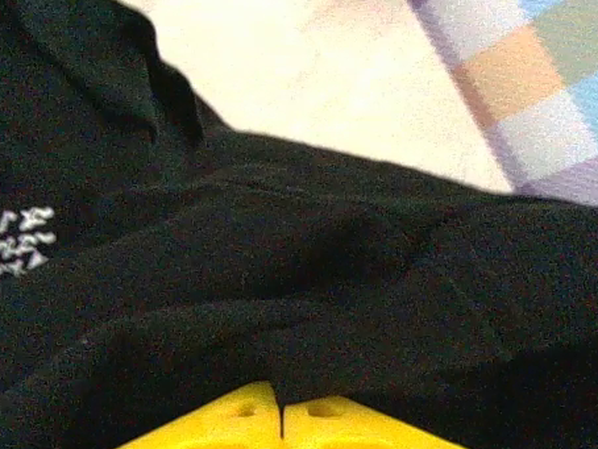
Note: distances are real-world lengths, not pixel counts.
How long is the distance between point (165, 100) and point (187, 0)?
0.420ft

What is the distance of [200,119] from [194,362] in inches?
8.80

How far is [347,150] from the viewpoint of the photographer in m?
0.42

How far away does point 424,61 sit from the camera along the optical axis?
0.56 metres

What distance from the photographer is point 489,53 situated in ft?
2.06

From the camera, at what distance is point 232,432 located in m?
0.07

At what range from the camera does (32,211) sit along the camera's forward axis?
0.19 metres

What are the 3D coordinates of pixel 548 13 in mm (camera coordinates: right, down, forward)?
(275, -233, 574)

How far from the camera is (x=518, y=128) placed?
64.5 centimetres

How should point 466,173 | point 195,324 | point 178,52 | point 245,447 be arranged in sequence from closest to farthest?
point 245,447 < point 195,324 < point 178,52 < point 466,173

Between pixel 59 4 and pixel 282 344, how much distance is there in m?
0.21

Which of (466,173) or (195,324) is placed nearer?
(195,324)

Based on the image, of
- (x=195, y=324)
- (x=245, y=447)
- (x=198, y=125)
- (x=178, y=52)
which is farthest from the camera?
(x=178, y=52)

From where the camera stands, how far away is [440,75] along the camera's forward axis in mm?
571

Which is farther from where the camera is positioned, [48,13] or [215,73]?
[215,73]

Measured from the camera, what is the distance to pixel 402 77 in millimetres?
517

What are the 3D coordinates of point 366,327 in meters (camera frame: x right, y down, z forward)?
(0.011, 0.017, 0.087)

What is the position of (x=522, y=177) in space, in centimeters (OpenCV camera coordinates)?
(28.4, -6.1, 66.8)

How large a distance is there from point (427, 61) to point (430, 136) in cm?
10.1

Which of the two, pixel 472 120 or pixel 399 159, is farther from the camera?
pixel 472 120

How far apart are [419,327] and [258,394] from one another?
28 millimetres

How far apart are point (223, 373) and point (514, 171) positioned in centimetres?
65.4

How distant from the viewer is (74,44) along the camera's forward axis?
23.0 cm
